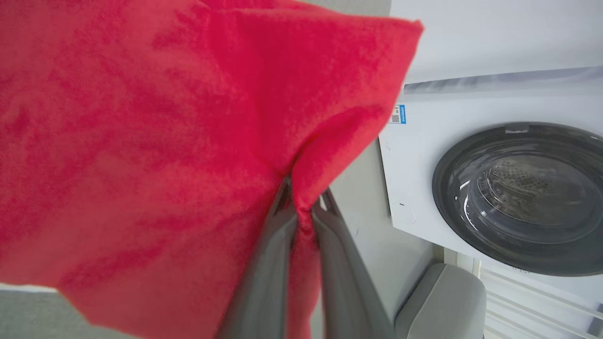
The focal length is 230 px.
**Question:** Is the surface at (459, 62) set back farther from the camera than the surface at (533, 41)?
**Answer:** Yep

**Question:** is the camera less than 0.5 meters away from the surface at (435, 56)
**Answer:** Nope

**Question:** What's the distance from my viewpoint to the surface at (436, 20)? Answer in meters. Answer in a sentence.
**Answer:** I'd estimate 0.579 meters.

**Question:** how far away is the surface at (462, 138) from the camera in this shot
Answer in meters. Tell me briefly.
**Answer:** Somewhere near 0.578 meters.

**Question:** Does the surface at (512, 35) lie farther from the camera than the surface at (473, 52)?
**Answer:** Nope

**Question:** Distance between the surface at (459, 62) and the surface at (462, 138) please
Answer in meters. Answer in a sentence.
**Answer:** I'd say 0.265 meters.

